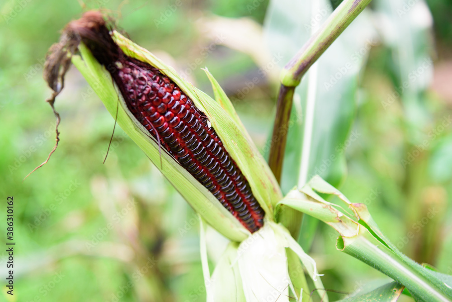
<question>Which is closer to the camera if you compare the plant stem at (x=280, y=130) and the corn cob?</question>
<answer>The corn cob is closer to the camera.</answer>
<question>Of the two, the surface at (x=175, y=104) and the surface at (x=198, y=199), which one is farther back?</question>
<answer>The more distant is the surface at (x=198, y=199).</answer>
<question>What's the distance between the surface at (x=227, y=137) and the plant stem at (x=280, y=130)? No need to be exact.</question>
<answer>Straight line: 6 cm.</answer>
